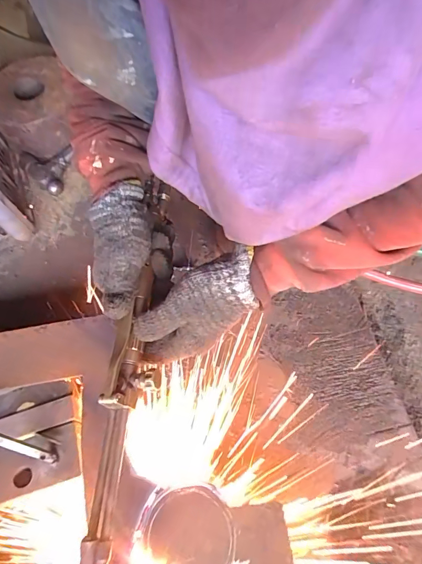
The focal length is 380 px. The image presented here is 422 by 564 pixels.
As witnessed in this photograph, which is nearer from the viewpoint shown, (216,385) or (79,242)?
(216,385)

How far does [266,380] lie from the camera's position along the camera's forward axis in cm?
47.3

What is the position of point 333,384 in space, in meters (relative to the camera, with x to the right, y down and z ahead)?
(0.151, 0.126, 0.459)

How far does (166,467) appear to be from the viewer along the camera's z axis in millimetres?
434

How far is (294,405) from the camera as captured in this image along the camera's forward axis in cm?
45.4

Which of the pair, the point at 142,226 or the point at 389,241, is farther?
the point at 142,226

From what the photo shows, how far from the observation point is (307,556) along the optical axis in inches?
14.75

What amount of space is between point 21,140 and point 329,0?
2.125ft

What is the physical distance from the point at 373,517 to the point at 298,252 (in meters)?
0.29

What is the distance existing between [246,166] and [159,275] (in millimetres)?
231

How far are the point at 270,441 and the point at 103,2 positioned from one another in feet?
1.39

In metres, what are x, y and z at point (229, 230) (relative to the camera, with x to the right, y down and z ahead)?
(0.016, -0.042, 0.314)

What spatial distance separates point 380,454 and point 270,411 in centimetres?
13.0

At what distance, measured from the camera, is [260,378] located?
47.3 centimetres

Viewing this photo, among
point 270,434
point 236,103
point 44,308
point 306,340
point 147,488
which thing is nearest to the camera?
point 236,103

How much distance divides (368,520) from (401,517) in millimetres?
34

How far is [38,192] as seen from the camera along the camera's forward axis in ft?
2.16

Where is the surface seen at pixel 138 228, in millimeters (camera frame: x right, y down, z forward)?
(-77, -56, 402)

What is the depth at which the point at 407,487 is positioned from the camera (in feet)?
1.30

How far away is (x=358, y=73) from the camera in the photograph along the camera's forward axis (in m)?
0.16

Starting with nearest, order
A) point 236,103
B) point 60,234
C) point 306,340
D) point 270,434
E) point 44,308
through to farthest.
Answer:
point 236,103 < point 270,434 < point 306,340 < point 44,308 < point 60,234

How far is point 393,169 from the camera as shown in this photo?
0.722 feet

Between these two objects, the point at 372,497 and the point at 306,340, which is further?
the point at 306,340
